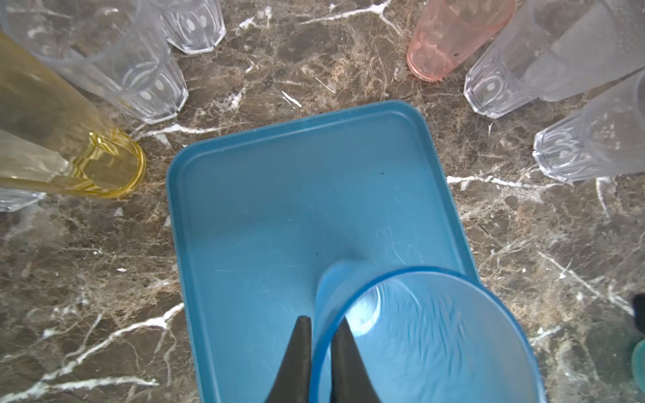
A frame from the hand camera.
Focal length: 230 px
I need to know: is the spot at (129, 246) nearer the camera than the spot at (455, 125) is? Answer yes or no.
Yes
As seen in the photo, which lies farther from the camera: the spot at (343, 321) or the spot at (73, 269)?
The spot at (73, 269)
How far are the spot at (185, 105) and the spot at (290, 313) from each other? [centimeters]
Roughly 22.3 cm
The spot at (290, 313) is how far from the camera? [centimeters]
Roughly 20.9 cm
